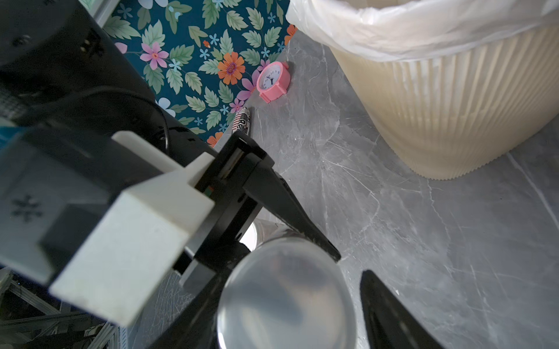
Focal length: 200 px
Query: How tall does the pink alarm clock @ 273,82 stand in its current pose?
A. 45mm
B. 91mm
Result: A
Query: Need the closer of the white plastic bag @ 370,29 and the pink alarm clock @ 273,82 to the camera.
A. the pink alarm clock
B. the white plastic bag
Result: B
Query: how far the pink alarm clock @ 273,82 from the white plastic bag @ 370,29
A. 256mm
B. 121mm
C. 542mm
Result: C
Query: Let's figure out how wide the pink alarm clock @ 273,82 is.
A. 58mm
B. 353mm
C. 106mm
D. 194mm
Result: C
